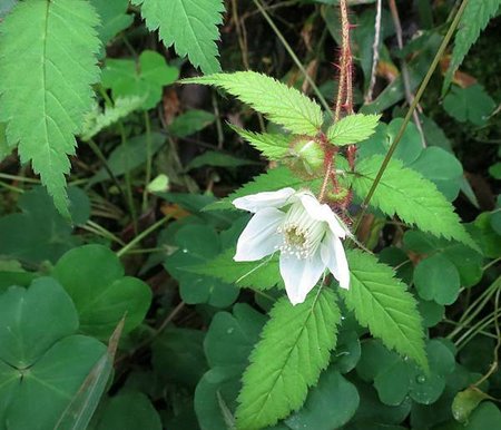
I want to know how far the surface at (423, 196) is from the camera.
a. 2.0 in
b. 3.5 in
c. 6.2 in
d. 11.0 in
d
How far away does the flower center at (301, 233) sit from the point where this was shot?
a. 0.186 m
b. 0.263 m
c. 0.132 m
b
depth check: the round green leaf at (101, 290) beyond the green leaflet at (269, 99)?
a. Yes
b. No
a
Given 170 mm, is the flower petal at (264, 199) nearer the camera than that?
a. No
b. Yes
a
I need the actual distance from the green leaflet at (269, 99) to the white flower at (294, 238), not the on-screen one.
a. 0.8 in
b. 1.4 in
b
